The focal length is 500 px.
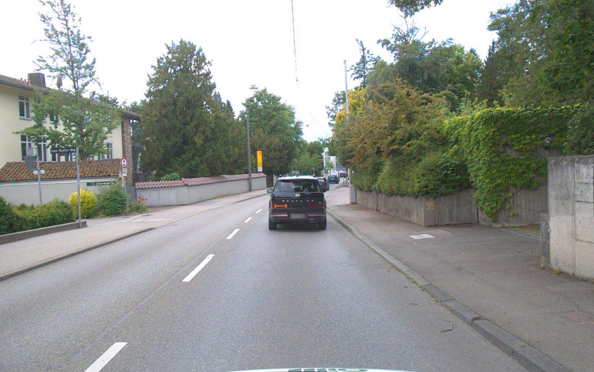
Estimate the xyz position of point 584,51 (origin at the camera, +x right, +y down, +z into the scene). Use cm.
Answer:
(472, -209, 835)

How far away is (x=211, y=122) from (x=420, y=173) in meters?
31.1

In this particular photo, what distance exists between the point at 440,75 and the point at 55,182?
1899 inches

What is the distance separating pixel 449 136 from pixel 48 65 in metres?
30.2

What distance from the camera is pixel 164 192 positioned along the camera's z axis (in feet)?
118

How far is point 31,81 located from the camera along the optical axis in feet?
133

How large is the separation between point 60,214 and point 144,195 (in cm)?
1670

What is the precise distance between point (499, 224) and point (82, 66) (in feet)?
106

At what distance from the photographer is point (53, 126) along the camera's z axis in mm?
39341

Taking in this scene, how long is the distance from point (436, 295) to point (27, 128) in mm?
33756

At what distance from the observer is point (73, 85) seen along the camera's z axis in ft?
118

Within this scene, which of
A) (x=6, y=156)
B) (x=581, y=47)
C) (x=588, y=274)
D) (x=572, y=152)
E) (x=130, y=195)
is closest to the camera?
(x=588, y=274)

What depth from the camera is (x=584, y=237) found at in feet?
22.2

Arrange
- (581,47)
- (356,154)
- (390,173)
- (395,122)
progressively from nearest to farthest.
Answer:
(581,47) → (395,122) → (390,173) → (356,154)

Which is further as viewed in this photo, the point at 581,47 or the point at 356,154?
the point at 356,154

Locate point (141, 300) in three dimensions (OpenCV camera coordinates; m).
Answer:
(-2.06, 1.44, 6.42)

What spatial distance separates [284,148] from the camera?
79.0 metres

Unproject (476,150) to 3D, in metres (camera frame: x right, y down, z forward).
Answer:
(4.81, -0.84, 13.76)

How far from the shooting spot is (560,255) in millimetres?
7341

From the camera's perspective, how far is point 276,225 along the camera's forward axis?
1586 centimetres

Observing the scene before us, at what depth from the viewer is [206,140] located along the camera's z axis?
4618 centimetres

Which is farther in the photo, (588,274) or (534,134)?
(534,134)
